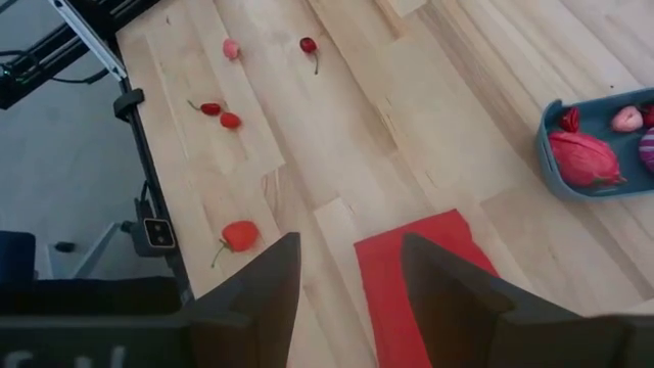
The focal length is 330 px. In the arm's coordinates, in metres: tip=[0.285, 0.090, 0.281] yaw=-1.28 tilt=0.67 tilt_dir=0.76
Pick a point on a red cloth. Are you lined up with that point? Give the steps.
Red cloth: at (444, 228)
Where the gripper would land if it went straight down: (419, 258)
Gap right in the picture ≈ 0.028 m
Gap up in the picture ≈ 0.032 m
Picture right, in the arm's axes = (cos(yaw), sin(yaw)) = (cos(-1.28), sin(-1.28)) = (0.287, -0.958)
Picture up, in the arm's axes = (-sin(yaw), cos(yaw)) = (0.958, 0.287)
Move = gap right × picture right + gap up × picture up = 0.028 × (0.287, -0.958) + 0.032 × (0.958, 0.287) = (0.039, -0.018) m
Goal = tip + move = (0.285, 0.090) + (0.039, -0.018) = (0.324, 0.072) m
Length of the move = √(0.039² + (-0.018)²) = 0.043 m
Lined up (within 0.02 m)? 0.043 ≥ 0.02, so no
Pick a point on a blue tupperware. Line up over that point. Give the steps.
Blue tupperware: at (598, 110)
Where the gripper would land if it went straight down: (419, 258)
Gap right in the picture ≈ 0.190 m
Gap up in the picture ≈ 0.150 m
Picture right, in the arm's axes = (cos(yaw), sin(yaw)) = (cos(-1.28), sin(-1.28)) = (0.287, -0.958)
Picture up, in the arm's axes = (-sin(yaw), cos(yaw)) = (0.958, 0.287)
Move = gap right × picture right + gap up × picture up = 0.190 × (0.287, -0.958) + 0.150 × (0.958, 0.287) = (0.198, -0.139) m
Goal = tip + move = (0.285, 0.090) + (0.198, -0.139) = (0.483, -0.049) m
Length of the move = √(0.198² + (-0.139)²) = 0.242 m
Lined up before the move (within 0.02 m)? 0.242 ≥ 0.02, so no
